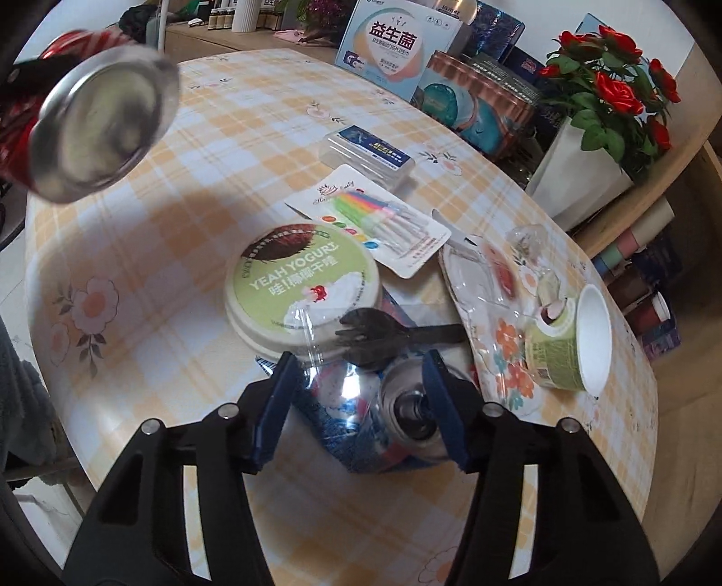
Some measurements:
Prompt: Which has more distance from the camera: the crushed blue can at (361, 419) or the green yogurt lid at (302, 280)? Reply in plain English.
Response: Checking the green yogurt lid at (302, 280) against the crushed blue can at (361, 419), the farther from the camera turns out to be the green yogurt lid.

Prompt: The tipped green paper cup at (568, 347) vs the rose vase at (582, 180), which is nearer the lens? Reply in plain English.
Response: Of the tipped green paper cup at (568, 347) and the rose vase at (582, 180), the one in front from the camera's view is the tipped green paper cup.

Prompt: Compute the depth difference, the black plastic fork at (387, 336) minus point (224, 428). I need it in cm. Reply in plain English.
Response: The range offset of the black plastic fork at (387, 336) beyond point (224, 428) is 7.6 centimetres.

